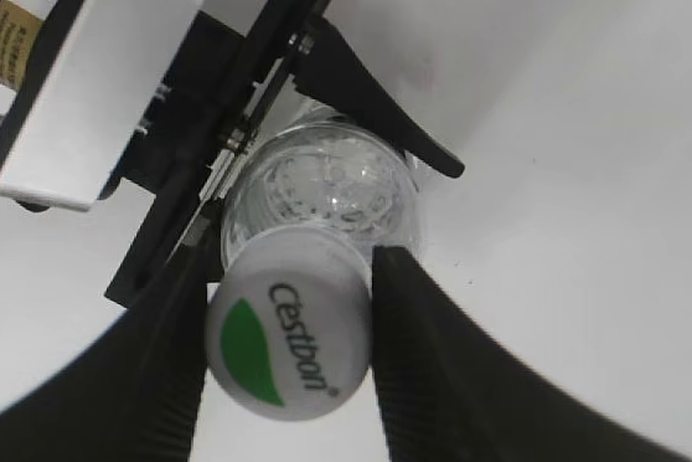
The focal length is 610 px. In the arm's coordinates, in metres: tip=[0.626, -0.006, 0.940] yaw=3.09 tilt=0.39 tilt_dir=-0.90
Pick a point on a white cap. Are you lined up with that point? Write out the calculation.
White cap: pixel (289, 340)
Spot straight below the gripper: (292, 293)
Error right in the picture ≈ 0.011 m
Error up in the picture ≈ 0.011 m, after correcting for the viewing angle (in raw pixels, the point is below the landing spot)
Picture right, in the arm's axes = (cos(yaw), sin(yaw)) = (cos(3.09), sin(3.09)) = (-0.999, 0.052)
Picture up, in the arm's axes = (-sin(yaw), cos(yaw)) = (-0.052, -0.999)
Move = error right * picture right + error up * picture up = 0.011 * (-0.999, 0.052) + 0.011 * (-0.052, -0.999) = (-0.012, -0.010) m
Goal = tip + move = (0.626, -0.006) + (-0.012, -0.010) = (0.614, -0.016) m
Length of the move = sqrt((-0.012)^2 + (-0.010)^2) = 0.016 m
Lined up (within 0.02 m)? 0.016 < 0.02, so yes
